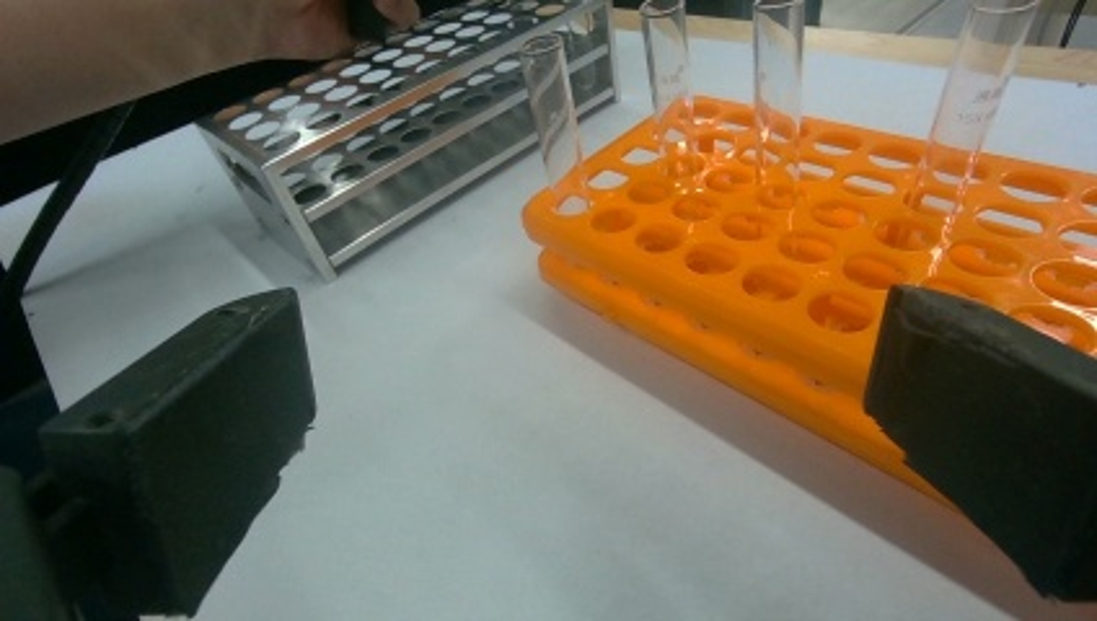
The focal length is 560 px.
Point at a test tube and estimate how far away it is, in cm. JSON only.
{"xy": [787, 29], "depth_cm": 17.4}
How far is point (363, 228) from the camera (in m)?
0.310
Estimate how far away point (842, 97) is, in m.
0.355
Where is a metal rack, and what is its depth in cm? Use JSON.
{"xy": [347, 148], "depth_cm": 30.1}
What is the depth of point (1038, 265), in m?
0.164
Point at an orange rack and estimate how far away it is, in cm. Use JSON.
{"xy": [749, 283], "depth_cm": 18.5}
